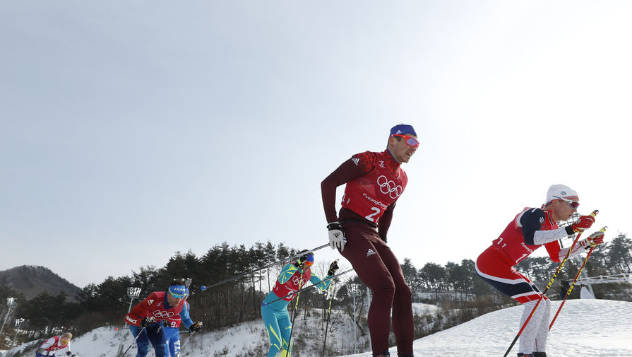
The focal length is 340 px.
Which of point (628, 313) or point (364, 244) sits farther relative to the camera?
point (628, 313)

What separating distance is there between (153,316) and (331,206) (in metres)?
5.38

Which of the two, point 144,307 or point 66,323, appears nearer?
point 144,307

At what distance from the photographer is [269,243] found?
45781 mm

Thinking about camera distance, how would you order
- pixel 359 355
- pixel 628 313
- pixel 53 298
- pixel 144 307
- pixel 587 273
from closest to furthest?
pixel 144 307, pixel 359 355, pixel 628 313, pixel 587 273, pixel 53 298

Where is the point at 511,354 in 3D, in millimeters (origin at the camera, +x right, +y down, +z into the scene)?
(4660, 4189, 8164)

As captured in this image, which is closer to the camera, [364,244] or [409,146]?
[364,244]

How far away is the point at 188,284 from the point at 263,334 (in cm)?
3460

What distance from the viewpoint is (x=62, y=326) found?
54906 millimetres

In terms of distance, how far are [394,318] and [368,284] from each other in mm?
381

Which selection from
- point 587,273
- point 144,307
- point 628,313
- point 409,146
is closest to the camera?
point 409,146

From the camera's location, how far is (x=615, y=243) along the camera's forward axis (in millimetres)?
54281

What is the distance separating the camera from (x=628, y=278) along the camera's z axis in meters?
14.8

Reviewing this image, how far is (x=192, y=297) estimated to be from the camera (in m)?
41.1

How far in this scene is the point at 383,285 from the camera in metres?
2.73

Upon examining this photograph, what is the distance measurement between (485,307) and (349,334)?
1739 centimetres

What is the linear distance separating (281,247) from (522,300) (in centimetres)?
4249

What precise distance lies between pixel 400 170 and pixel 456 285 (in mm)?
65745

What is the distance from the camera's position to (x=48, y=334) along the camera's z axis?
57.3 metres

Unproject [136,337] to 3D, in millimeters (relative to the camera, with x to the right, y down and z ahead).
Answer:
(-3357, 2974, 6414)

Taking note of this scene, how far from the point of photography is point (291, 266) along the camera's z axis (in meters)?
6.66

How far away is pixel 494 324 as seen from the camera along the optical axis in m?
16.5

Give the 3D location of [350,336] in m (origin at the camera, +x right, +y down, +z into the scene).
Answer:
(4.36, 19.83, 43.16)
